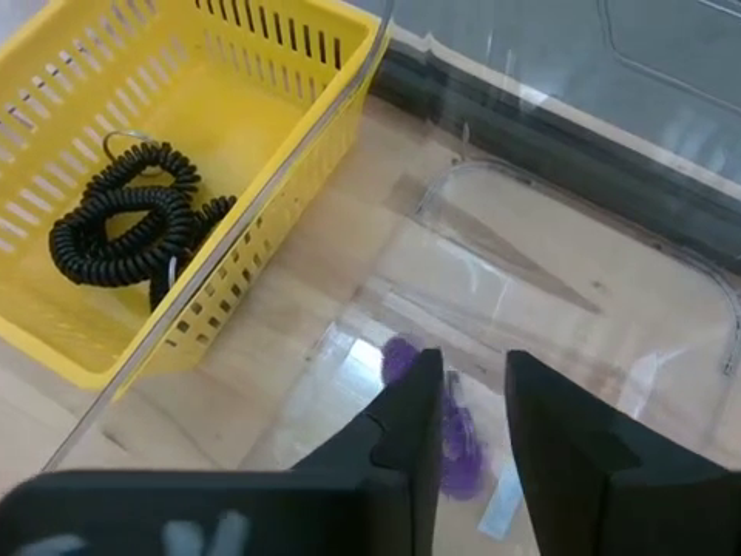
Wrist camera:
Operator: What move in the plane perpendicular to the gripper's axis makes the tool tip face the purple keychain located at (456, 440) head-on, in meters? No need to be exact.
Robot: left 0.00 m; down 0.06 m
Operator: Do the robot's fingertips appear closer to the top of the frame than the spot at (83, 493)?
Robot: yes
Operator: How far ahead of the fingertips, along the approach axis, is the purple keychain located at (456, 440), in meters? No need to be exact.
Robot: ~0.05 m
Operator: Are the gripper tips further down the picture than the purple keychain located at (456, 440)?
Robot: no
